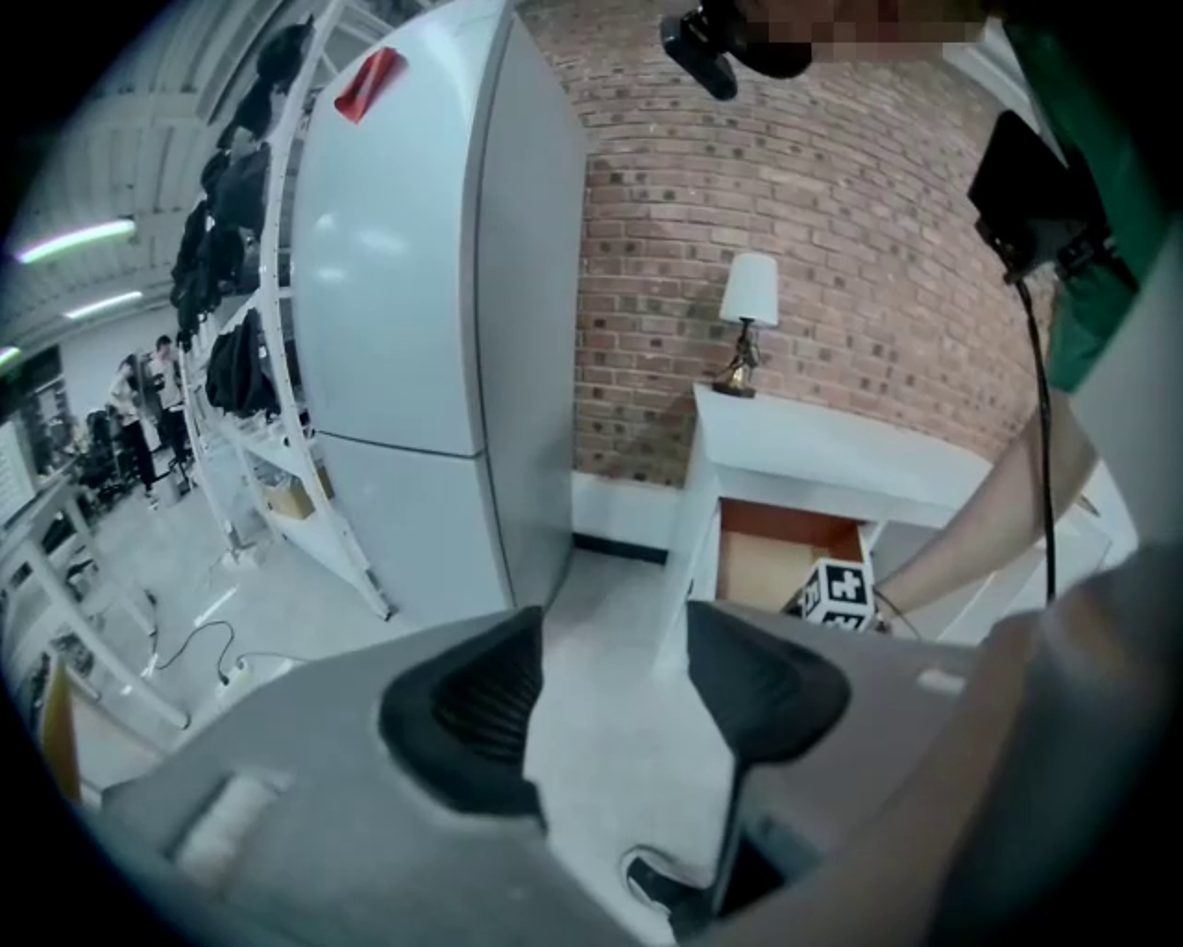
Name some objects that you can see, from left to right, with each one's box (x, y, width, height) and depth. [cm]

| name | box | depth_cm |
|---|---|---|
| table lamp | [713, 253, 65, 145] | 57.4 |
| black and white marker cube | [800, 559, 74, 72] | 24.1 |

